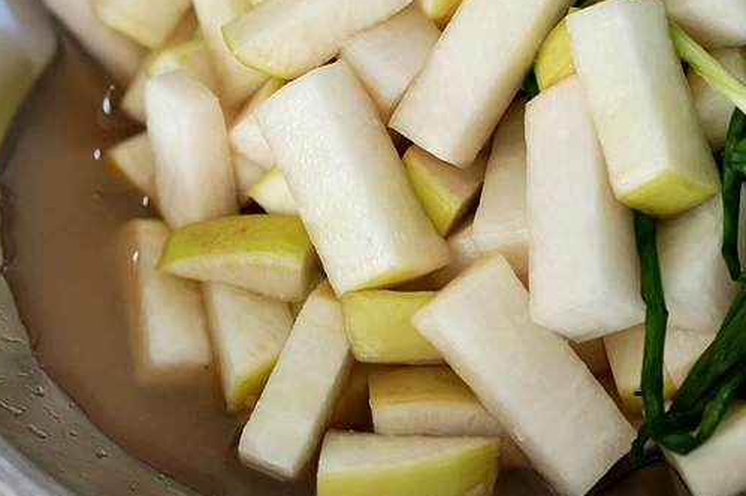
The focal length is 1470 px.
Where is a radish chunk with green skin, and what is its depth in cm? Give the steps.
Position in the image: (576, 223)
Endpoints: (555, 85), (597, 336)
Size in pixels = sqrt((597 - 555)**2 + (336 - 85)**2) = 254 px
Actual size ~ 5.0 cm
Depth = focal length * actual size / size in pixels = 1470 * 5.0 / 254 = 28.9 cm
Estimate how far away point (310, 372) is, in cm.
30.9
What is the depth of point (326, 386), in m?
0.308
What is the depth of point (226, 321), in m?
0.325
